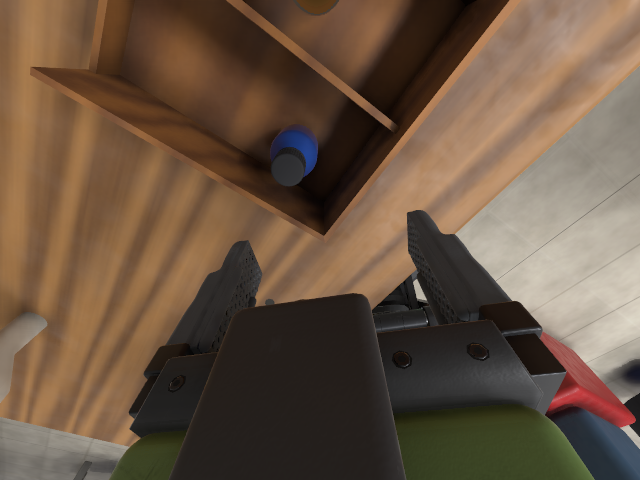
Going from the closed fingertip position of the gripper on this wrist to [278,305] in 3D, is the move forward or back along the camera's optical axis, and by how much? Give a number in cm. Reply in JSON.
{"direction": "back", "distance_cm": 10.1}

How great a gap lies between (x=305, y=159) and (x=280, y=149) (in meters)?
0.021

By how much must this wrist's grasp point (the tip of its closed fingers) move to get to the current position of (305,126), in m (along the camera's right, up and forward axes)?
(-0.019, 0.107, 0.075)

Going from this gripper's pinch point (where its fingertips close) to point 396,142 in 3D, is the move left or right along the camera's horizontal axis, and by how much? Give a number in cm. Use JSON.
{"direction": "right", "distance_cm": 4.8}

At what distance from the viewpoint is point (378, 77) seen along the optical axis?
0.708ft

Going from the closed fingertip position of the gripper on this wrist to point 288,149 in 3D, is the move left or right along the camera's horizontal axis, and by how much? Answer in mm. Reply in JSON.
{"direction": "left", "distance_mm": 28}

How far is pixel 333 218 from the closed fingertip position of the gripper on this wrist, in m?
0.063

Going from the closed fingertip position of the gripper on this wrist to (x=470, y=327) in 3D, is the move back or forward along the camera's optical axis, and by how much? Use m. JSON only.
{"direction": "back", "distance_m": 0.092}

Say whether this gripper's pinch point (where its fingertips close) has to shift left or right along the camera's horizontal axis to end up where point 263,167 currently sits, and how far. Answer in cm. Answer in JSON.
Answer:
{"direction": "left", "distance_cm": 6.1}

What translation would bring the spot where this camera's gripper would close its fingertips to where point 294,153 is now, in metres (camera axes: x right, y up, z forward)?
(-0.023, 0.063, 0.018)

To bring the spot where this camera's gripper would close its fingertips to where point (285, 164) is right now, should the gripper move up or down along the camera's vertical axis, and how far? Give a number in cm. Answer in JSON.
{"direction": "up", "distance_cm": 5.5}

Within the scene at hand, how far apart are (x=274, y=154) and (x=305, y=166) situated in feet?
0.105

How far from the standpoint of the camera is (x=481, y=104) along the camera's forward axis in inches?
9.16

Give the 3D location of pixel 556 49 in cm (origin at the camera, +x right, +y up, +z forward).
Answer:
(19.6, 15.8, 21.1)

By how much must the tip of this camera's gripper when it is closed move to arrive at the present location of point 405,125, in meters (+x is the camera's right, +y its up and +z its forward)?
(0.054, 0.083, 0.020)

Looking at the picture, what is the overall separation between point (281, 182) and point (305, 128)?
0.073 metres

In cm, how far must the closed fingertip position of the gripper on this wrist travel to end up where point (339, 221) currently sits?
5.4

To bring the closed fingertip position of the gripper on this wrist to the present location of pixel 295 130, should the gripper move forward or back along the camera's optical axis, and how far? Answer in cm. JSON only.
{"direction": "forward", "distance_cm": 4.6}

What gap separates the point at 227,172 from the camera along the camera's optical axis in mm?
200

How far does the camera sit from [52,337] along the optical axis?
1.370ft
